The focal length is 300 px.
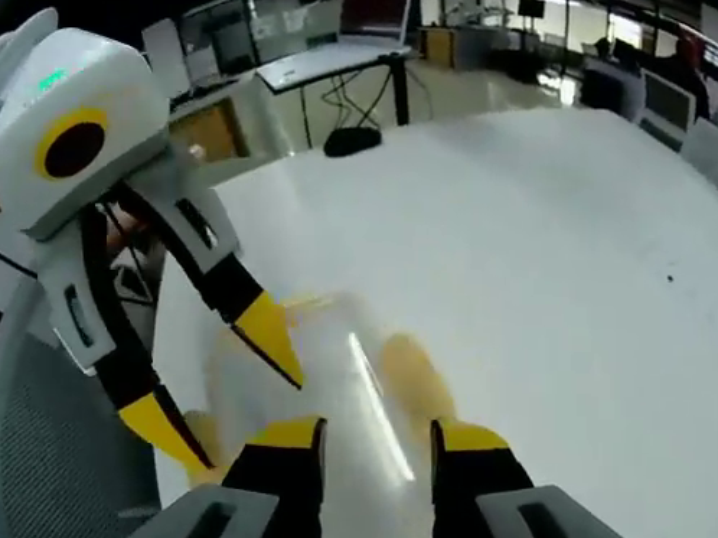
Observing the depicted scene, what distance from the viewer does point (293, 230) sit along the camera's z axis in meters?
0.363

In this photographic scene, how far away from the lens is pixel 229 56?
4.228 metres

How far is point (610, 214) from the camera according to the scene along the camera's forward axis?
0.308 meters

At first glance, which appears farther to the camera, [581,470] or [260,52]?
[260,52]

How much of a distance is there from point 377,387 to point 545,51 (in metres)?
5.308

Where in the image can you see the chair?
[43, 470]

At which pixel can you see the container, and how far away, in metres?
(340, 374), 0.229 metres

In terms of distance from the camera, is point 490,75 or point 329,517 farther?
point 490,75

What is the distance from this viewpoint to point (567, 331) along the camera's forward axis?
0.713 ft

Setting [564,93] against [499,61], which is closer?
[564,93]

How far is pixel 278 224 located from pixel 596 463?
415 mm

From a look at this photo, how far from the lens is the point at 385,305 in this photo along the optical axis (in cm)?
26.7

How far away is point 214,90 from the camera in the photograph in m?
1.441

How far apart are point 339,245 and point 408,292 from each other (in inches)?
3.84

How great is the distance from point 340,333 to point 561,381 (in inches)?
7.43

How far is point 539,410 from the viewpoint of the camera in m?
0.180

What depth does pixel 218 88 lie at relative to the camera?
4.744 feet

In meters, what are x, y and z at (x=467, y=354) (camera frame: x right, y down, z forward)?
(0.086, 0.067, 0.223)

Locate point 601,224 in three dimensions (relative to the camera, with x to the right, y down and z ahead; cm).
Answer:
(30.9, -6.3, 29.7)

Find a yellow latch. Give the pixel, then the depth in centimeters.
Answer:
(411, 368), 22.4 centimeters
